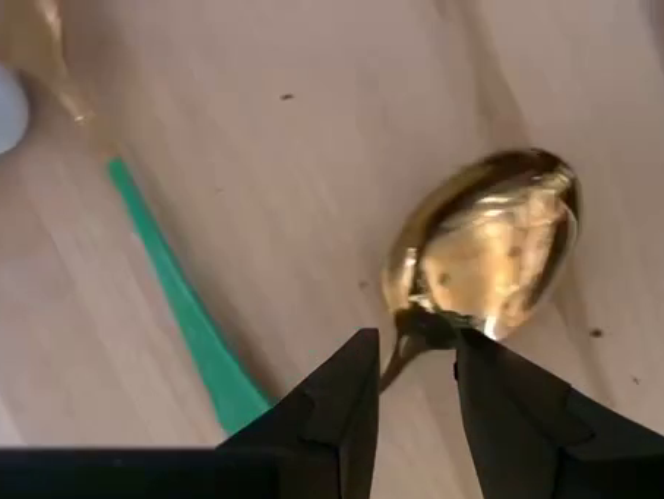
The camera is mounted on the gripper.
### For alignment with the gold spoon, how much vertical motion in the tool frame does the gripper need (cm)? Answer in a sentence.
The TCP, moving up or down in the tool frame to center on the gold spoon, needs to go 1.9 cm up.

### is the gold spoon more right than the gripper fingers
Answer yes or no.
Yes

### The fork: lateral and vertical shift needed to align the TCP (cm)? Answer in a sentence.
Depth aside, aligning with the fork needs a move of 7.5 cm to the left and 0.1 cm up.

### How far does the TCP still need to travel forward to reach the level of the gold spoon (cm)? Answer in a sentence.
The approach depth from the fingertips to the gold spoon is about 1.4 cm.

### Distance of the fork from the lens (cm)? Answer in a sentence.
The distance between the lens and the fork is 14.5 cm.

